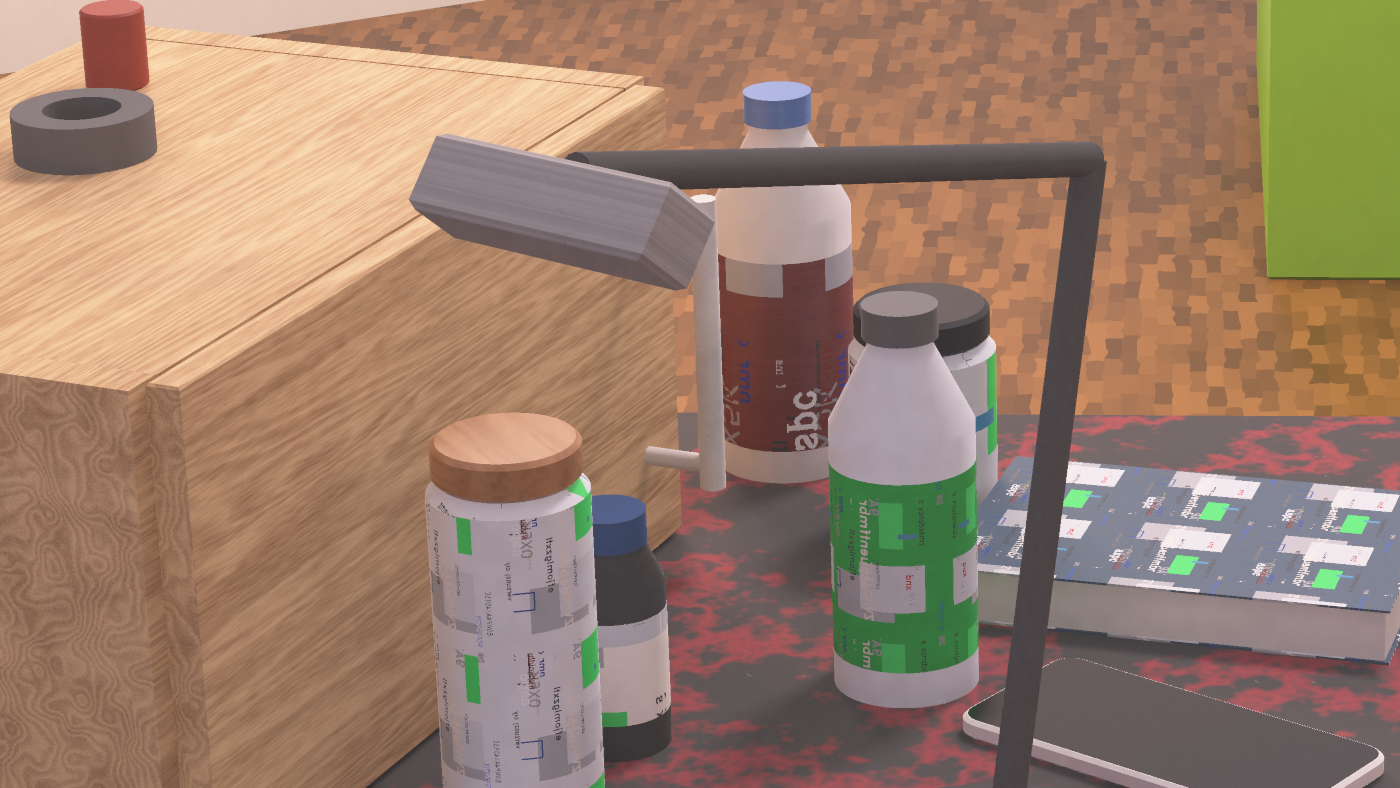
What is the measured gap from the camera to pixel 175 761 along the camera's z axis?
1.508 m

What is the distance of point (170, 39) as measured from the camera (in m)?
1.865

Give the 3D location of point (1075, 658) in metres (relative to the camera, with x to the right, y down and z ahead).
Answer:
(0.149, 0.105, 1.683)

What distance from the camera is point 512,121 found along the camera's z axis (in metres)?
1.732

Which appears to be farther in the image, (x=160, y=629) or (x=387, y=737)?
(x=387, y=737)

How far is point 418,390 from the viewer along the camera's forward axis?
1608 millimetres

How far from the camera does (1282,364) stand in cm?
383.6

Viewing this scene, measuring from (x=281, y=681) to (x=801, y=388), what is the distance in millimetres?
403

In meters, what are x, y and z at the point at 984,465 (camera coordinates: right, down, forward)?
(0.121, 0.030, 1.806)

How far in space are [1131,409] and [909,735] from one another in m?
2.127

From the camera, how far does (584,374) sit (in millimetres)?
1735

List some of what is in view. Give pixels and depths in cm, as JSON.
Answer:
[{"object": "phone", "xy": [1172, 736], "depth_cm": 161.3}]

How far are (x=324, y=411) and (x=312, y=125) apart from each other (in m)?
0.226

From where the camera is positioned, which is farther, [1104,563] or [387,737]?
[1104,563]

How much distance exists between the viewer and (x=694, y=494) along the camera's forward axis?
1882mm

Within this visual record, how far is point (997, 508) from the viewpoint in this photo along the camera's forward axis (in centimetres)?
179.3

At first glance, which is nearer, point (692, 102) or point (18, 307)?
point (18, 307)

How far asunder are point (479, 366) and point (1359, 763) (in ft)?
1.213
